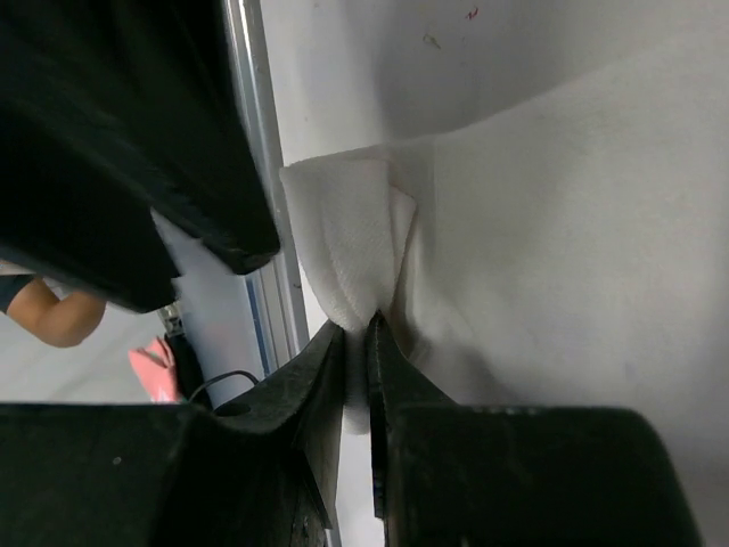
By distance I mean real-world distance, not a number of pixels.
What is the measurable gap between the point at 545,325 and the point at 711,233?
41mm

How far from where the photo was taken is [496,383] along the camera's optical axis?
0.126m

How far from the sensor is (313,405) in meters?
0.089

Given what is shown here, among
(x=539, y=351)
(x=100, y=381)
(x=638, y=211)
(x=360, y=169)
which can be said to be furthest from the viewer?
(x=100, y=381)

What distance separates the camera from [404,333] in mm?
152

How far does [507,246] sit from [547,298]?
1.5 centimetres

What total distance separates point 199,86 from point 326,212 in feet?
0.194

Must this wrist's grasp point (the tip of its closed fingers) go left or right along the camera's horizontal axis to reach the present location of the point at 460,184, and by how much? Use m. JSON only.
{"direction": "right", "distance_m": 0.028}

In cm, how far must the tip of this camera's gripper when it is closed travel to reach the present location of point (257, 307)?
17.2

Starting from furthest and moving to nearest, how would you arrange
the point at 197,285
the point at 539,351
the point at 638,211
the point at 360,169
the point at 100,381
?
the point at 100,381 → the point at 197,285 → the point at 360,169 → the point at 539,351 → the point at 638,211

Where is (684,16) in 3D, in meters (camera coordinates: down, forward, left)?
(-0.039, 0.068, -0.047)

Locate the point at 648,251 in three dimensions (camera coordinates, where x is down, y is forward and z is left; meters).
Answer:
(-0.004, 0.081, -0.050)

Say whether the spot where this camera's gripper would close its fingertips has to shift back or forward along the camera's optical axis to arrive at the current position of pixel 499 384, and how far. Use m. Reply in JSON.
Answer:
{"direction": "back", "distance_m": 0.025}

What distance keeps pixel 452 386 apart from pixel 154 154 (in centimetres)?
11.1

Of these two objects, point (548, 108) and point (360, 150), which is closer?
point (548, 108)

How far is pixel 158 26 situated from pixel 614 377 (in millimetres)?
107

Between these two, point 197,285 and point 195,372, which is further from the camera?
point 195,372

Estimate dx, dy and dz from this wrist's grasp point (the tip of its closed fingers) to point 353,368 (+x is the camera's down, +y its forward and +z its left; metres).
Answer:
(0.011, -0.014, 0.001)

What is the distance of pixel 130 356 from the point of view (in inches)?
30.34

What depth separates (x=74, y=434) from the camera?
33 mm

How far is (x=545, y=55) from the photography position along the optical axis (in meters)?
0.088

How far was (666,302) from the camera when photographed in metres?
0.081

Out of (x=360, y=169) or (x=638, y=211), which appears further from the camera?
(x=360, y=169)

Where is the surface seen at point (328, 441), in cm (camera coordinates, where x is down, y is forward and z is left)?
(4.4, 11.6, 1.2)

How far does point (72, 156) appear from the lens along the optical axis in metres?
0.089

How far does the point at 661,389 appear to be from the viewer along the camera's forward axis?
0.281 ft

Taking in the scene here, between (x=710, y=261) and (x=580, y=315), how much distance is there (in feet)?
0.093
